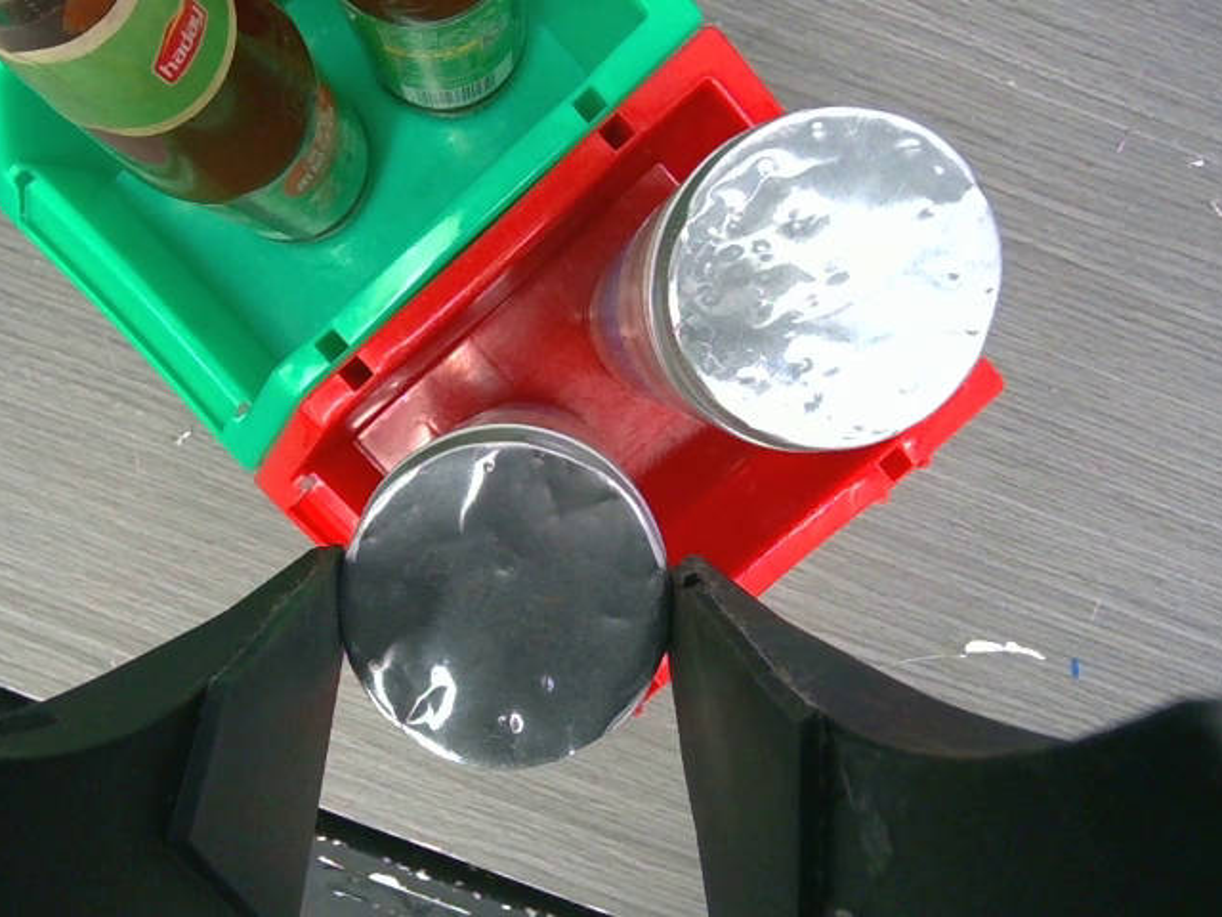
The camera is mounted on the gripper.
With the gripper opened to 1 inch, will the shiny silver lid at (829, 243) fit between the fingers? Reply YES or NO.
NO
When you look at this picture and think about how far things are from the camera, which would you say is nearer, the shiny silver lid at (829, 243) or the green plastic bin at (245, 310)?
the shiny silver lid
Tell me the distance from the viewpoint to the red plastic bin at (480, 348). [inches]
11.3 inches
